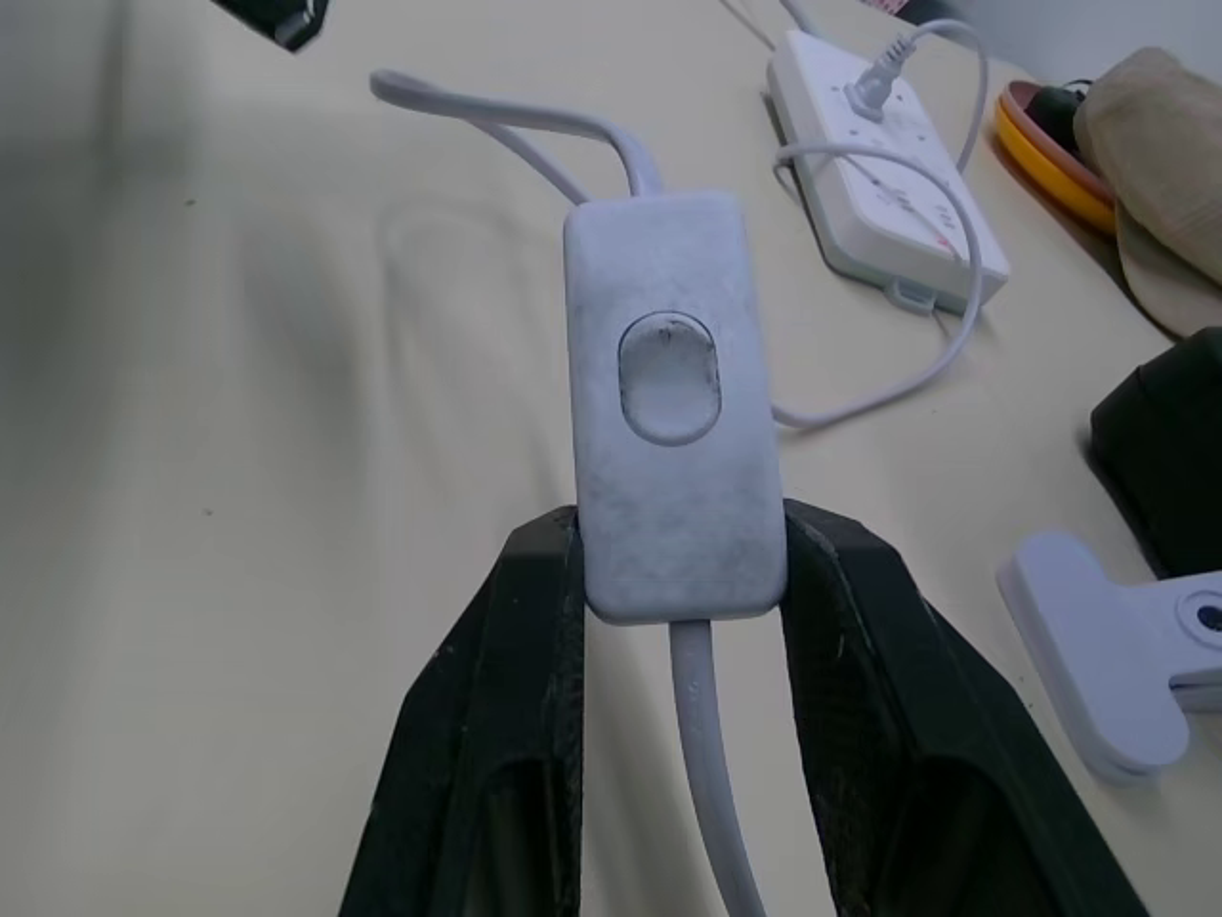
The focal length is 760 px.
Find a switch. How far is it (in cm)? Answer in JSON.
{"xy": [673, 407], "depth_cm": 8.9}
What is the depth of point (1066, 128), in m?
0.527
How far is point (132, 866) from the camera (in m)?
0.118
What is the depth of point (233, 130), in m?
0.227
